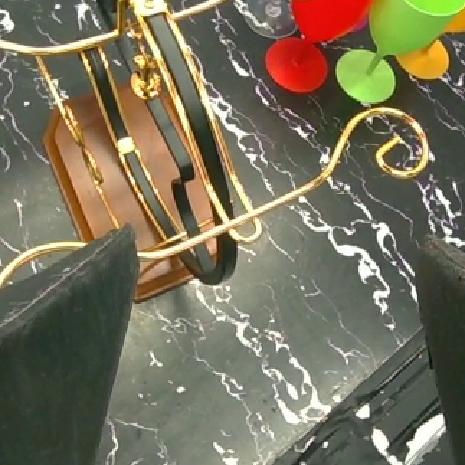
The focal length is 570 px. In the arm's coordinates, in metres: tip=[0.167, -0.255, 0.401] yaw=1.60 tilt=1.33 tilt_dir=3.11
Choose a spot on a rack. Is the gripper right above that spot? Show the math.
Rack: at (186, 128)
Where the gripper would land: (164, 385)
Error right in the picture ≈ -0.019 m, after correcting for the viewing angle (in raw pixels, the point is right of the landing spot)
Error up in the picture ≈ 0.097 m
Picture right, in the arm's axes = (cos(yaw), sin(yaw)) = (cos(1.60), sin(1.60)) = (-0.029, 1.000)
Picture up, in the arm's axes = (-sin(yaw), cos(yaw)) = (-1.000, -0.029)
Move = error right · picture right + error up · picture up = -0.019 · (-0.029, 1.000) + 0.097 · (-1.000, -0.029) = (-0.096, -0.022) m
Goal = tip + move = (0.167, -0.255) + (-0.096, -0.022) = (0.071, -0.277) m
Distance to move = √((-0.096)² + (-0.022)²) = 0.098 m
Lined up (within 0.02 m)? 0.098 ≥ 0.02, so no
